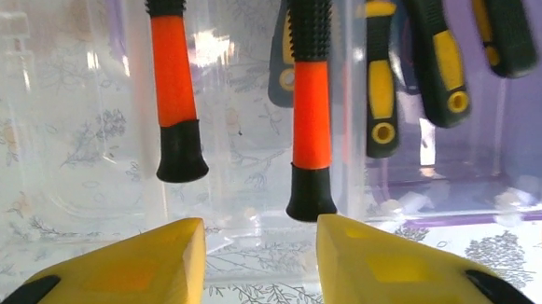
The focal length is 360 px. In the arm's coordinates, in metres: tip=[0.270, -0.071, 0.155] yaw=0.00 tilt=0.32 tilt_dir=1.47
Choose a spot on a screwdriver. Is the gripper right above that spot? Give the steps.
Screwdriver: pixel (497, 5)
Where the gripper would land: (252, 127)
Error right in the image ≈ 0.088 m
Error up in the image ≈ 0.062 m
Image right, in the arm's axes = (cos(yaw), sin(yaw)) = (cos(0.00), sin(0.00)) = (1.000, 0.000)
Image up, in the arm's axes = (-sin(yaw), cos(yaw)) = (0.000, 1.000)
Move = error right × image right + error up × image up = 0.088 × (1.000, 0.000) + 0.062 × (0.000, 1.000) = (0.088, 0.062) m
New position = tip + move = (0.270, -0.071) + (0.088, 0.062) = (0.358, -0.009) m
Distance to move = √(0.088² + 0.062²) = 0.108 m
Lined up (within 0.02 m)? 0.108 ≥ 0.02, so no
